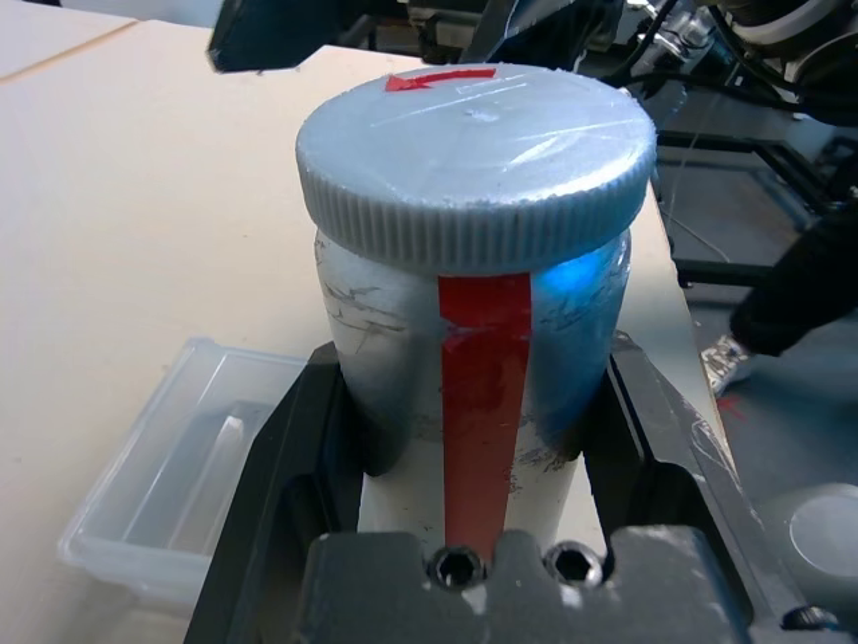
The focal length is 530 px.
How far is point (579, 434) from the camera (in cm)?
10.0
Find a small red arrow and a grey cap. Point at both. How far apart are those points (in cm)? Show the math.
Small red arrow: pixel (397, 83), depth ≈ 8.9 cm
Grey cap: pixel (514, 171), depth ≈ 6.6 cm
Difference in the image plane ≈ 2.7 cm
Depth difference = 8.9 - 6.6 = 2.3 cm
Distance = sqrt(difference in the image plane^2 + depth difference^2) = sqrt(2.7^2 + 2.3^2) = 3.5 cm
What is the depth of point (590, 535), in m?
0.204
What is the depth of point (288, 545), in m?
0.076
